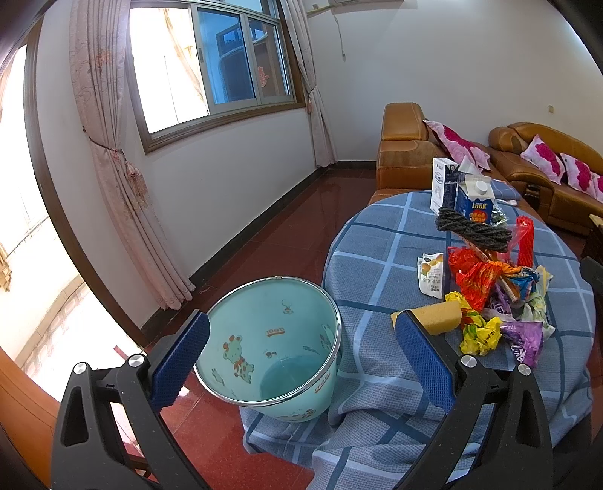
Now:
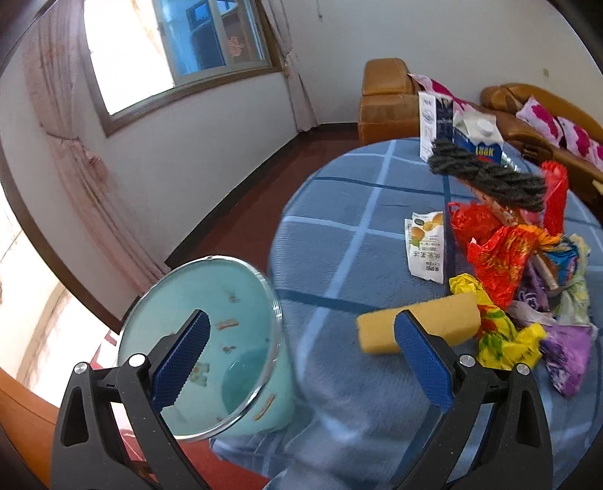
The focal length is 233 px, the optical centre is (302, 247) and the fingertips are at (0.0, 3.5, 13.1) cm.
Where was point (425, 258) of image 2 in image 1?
[430, 282]
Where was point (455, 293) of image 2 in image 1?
[446, 301]
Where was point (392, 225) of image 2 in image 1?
[409, 262]
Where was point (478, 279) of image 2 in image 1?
[463, 294]
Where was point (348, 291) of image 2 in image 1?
[382, 301]
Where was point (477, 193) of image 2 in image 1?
[466, 241]
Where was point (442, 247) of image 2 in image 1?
[441, 276]
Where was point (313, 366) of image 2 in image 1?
[365, 344]
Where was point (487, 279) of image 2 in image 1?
[468, 294]
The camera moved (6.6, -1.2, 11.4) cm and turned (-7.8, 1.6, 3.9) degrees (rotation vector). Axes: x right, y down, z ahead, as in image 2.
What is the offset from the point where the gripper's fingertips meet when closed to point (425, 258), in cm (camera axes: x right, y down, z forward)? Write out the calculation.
In image 1: (430, 282)
Lens distortion: too large to triangulate
Depth by eye ≈ 20.0 cm
Right of the camera ≈ 11.8 cm
Down from the camera ≈ 1.0 cm
Offset = (right, down, depth) - fingertips = (11.8, 1.0, 20.0) - (0.0, 3.5, 13.1) = (11.8, -2.5, 6.9) cm
Is that point where the fingertips would close? no
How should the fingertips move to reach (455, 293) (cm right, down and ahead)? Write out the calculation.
In image 1: (446, 301)
Lens distortion: too large to triangulate
Depth by eye ≈ 15.6 cm
Right of the camera ≈ 12.4 cm
Down from the camera ≈ 3.7 cm
Offset = (right, down, depth) - fingertips = (12.4, 3.7, 15.6) - (0.0, 3.5, 13.1) = (12.4, 0.2, 2.5) cm
Is that point where the fingertips would close? no
